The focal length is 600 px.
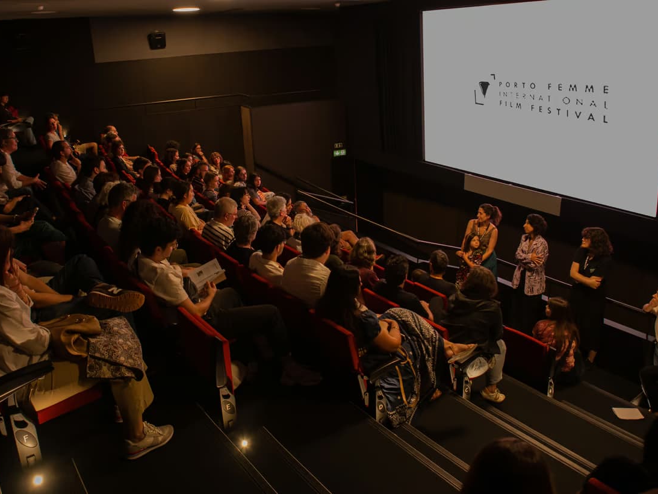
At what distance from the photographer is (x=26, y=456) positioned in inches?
102

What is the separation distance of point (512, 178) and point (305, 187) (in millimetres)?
4204

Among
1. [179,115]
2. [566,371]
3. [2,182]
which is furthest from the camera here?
[179,115]

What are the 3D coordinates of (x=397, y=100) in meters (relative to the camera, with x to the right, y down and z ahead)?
(1.05, -2.26, 9.25)

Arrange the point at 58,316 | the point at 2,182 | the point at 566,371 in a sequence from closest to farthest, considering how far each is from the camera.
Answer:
the point at 58,316, the point at 566,371, the point at 2,182

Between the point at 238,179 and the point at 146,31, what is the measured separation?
15.9 feet

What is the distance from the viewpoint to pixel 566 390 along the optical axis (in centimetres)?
432

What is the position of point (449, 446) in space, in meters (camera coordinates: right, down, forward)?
(0.64, 1.06, 3.21)

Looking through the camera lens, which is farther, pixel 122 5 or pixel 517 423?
pixel 122 5

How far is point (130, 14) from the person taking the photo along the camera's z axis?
9874mm

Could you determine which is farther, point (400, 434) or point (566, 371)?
point (566, 371)

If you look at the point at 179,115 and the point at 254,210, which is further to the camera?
the point at 179,115

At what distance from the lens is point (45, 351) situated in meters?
2.57

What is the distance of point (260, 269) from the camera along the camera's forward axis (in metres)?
3.79

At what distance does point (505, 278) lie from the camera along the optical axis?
25.9ft

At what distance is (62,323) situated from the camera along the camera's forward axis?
2.65 metres

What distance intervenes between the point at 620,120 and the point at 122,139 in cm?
795

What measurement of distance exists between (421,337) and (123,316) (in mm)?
1602

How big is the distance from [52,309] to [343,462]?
1607 mm

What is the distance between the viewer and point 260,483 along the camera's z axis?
2632 mm

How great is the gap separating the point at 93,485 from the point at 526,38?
6131 millimetres

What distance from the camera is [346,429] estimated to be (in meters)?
3.08

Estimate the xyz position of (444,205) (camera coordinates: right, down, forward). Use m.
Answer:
(1.70, -0.62, 8.87)
